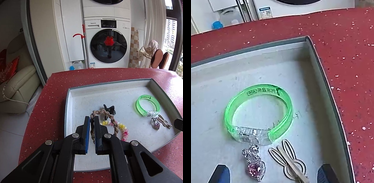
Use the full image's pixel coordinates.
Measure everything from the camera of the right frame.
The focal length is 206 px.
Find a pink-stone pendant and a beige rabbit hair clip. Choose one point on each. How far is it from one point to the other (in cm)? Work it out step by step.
Pink-stone pendant: pixel (255, 166), depth ≈ 18.7 cm
Beige rabbit hair clip: pixel (290, 162), depth ≈ 18.7 cm
Gap across the image ≈ 3.3 cm
Depth gap = 18.7 − 18.7 = 0.0 cm
Distance = √(gap across the image² + depth gap²) = √(3.3² + 0.0²) = 3.3 cm
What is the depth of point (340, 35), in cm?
29.5
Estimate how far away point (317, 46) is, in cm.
28.9
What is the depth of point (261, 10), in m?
1.122
